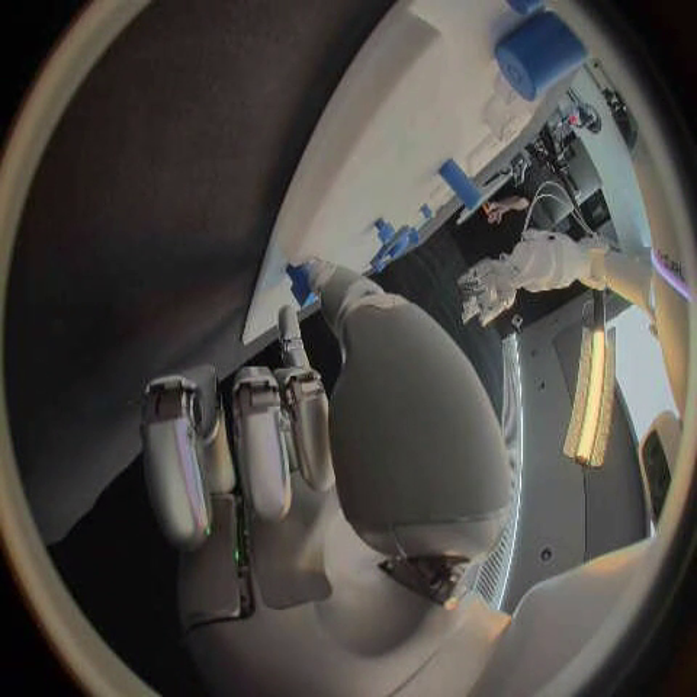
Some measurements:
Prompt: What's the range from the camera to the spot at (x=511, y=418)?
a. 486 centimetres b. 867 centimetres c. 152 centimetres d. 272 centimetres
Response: c

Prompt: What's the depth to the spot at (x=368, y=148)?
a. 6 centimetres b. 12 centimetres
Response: a

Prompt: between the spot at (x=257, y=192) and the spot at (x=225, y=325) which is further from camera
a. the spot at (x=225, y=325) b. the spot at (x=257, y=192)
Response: a

